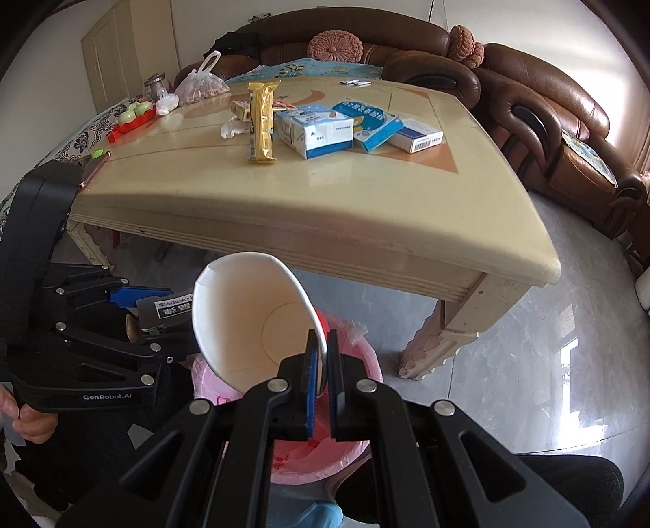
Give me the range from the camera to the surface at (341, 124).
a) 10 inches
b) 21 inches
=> a
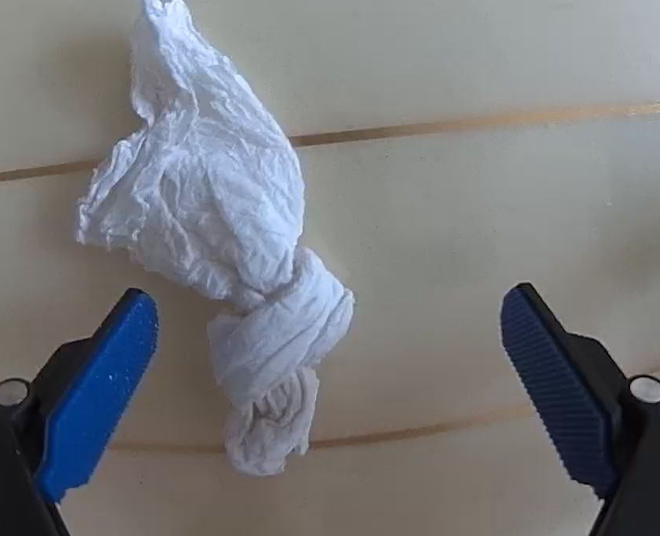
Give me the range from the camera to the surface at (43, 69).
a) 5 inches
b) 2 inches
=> a
